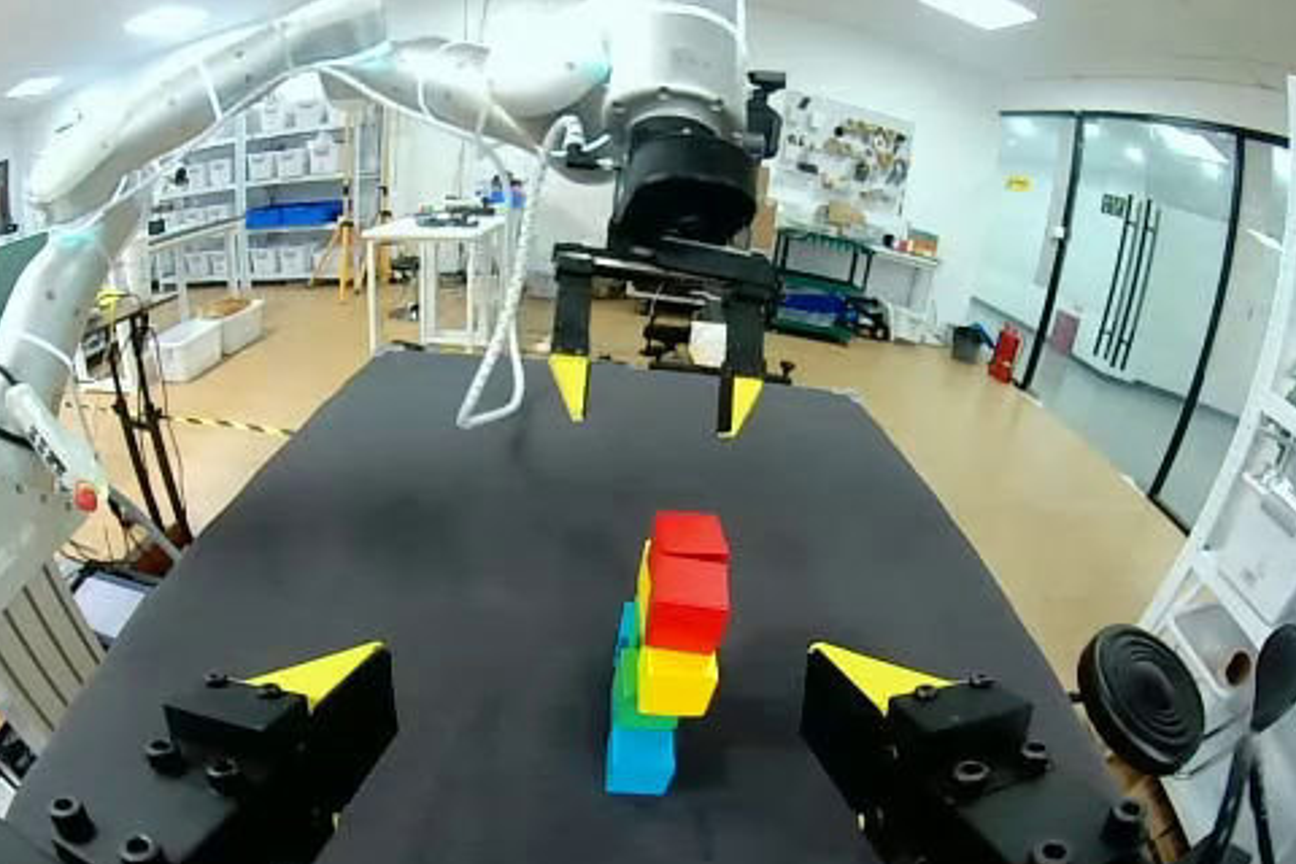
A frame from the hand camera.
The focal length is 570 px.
Q: gripper aperture needed for the red cube at (689, 587) (cm)?
A: 3.1 centimetres
Q: What's the camera depth reading for the red cube at (689, 587)?
[A] 6.8 centimetres [B] 22.7 centimetres [C] 12.4 centimetres
A: [B]
Q: What's the depth of the yellow cube at (676, 681) in this frame?
[A] 11.0 centimetres [B] 22.5 centimetres [C] 2.6 centimetres [D] 5.4 centimetres
A: [B]
